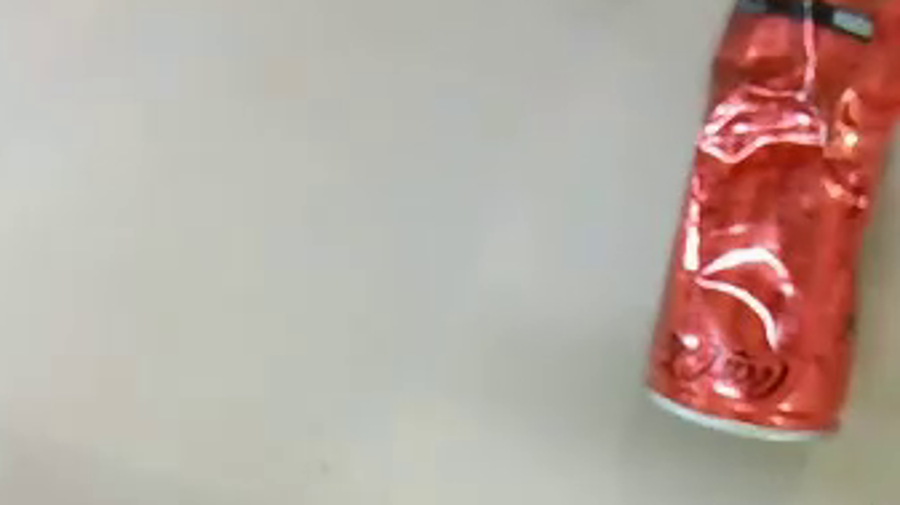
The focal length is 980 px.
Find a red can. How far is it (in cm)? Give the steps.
Position in the image: (797, 207)
Edge pixels: (695, 145), (880, 183)
Apparent size = sqrt((880 - 695)^2 + (183 - 145)^2) = 189 px
Actual size: about 4.4 cm
Depth = focal length * actual size / apparent size = 980 * 4.4 / 189 = 22.8 cm
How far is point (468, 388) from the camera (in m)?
0.293
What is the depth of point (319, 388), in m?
0.308
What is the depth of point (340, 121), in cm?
29.1
